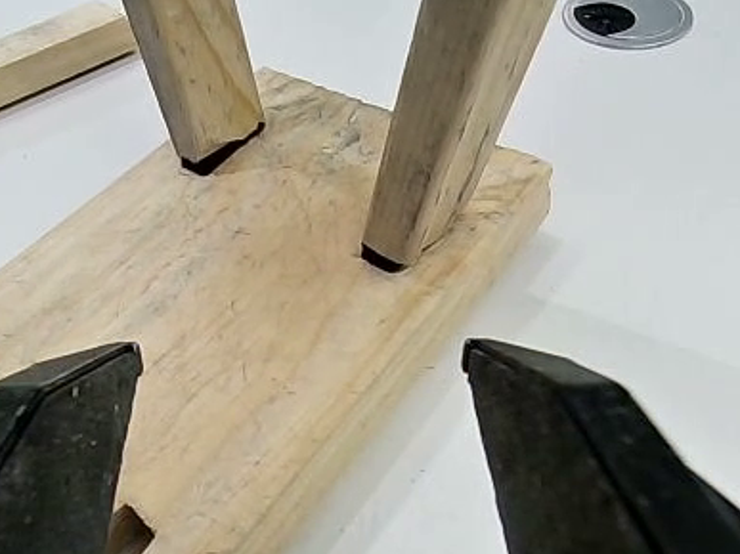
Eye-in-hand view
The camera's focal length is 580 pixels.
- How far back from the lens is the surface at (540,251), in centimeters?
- Approximately 21.6 centimeters
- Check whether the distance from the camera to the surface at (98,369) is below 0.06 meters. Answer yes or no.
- No
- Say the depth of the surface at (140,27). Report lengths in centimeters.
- Approximately 18.5 centimeters
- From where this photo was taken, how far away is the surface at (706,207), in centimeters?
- Approximately 22.6 centimeters
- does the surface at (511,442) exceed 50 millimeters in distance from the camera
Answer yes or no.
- Yes
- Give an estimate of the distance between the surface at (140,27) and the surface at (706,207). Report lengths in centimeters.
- Approximately 20.4 centimeters
